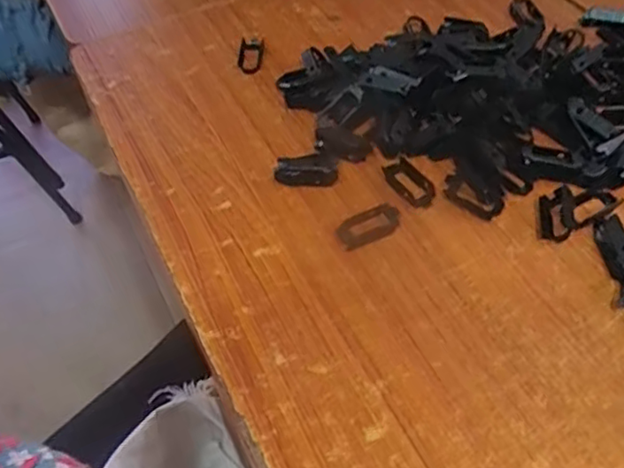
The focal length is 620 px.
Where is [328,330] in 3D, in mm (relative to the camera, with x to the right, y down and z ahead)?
(11, 66, 427)

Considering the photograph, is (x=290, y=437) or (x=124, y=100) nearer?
(x=290, y=437)

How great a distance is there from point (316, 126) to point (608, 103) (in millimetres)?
267

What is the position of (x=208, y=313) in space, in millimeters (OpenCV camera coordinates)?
(-73, 56, 435)

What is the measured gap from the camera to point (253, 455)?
1.226 feet

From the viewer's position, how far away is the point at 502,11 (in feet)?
2.19

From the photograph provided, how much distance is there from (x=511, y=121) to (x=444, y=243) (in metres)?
0.15

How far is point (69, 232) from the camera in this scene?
127.7 cm

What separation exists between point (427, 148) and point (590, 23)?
0.875ft

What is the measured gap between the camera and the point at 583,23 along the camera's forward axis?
2.117 feet

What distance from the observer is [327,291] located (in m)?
0.45

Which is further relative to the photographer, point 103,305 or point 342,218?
point 103,305

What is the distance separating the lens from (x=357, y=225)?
1.583ft

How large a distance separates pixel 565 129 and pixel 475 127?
0.08 meters

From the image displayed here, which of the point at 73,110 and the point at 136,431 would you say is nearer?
the point at 136,431

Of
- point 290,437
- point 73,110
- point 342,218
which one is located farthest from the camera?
point 73,110

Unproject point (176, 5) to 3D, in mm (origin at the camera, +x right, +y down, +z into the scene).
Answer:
(-154, -259, 700)

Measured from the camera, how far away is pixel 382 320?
43.1 centimetres

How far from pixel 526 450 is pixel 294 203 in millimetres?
248

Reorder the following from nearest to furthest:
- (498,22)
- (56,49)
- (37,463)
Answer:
(37,463) → (498,22) → (56,49)

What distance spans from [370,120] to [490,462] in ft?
0.96

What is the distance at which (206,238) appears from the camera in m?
0.48

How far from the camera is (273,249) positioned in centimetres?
47.1
